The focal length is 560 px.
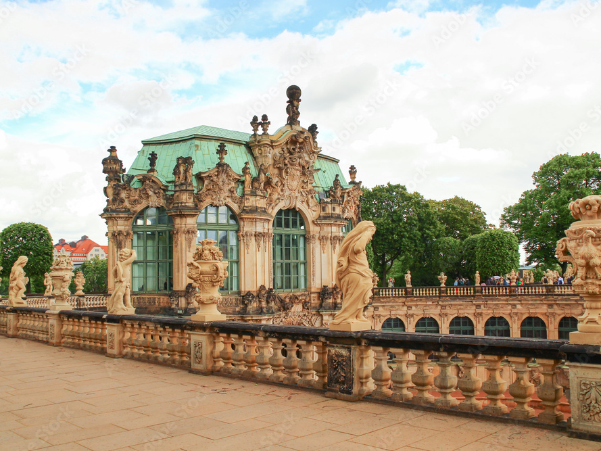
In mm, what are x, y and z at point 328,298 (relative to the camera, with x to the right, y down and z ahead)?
(1528, 3923, 30080)

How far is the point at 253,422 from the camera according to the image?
6.66m

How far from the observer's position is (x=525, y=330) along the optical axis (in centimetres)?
4281

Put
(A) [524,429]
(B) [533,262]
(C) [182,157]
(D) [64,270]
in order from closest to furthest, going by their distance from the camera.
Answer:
(A) [524,429] → (D) [64,270] → (C) [182,157] → (B) [533,262]

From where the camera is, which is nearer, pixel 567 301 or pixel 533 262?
pixel 567 301

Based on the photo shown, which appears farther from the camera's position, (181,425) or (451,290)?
(451,290)

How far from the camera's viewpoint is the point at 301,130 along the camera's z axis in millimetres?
29540

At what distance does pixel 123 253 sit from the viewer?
44.1 feet

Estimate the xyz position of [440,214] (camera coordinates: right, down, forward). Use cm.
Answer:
(1493, -115, 5941)

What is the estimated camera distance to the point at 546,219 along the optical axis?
1808 inches

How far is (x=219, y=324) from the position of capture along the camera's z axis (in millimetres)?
10010

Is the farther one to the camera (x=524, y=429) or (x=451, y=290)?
(x=451, y=290)

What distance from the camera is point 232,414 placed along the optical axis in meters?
7.10

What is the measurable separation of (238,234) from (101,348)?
563 inches

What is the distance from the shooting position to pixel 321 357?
8315 mm

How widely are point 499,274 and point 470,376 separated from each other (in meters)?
45.7

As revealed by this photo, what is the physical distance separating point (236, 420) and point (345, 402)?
1.61 meters

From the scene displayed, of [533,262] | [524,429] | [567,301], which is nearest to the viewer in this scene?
[524,429]

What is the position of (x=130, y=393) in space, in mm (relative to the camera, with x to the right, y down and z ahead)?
(-2592, 2563, 8602)

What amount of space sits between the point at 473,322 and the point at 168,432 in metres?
40.2

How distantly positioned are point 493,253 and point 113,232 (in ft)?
109

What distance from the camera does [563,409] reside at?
22.4m

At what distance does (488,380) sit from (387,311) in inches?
1449
